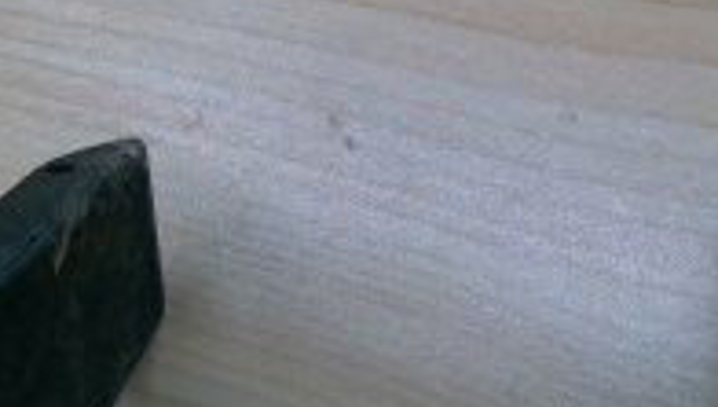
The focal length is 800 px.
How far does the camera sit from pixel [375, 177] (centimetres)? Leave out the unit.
11.2

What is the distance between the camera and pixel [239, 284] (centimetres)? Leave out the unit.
10.7

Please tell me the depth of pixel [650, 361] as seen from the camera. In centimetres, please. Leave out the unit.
10.0

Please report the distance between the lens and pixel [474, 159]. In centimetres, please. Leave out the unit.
11.2

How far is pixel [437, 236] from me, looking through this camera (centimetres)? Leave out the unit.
10.8

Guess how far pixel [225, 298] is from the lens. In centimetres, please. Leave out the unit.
10.6

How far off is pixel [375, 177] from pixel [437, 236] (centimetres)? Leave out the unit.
1.2

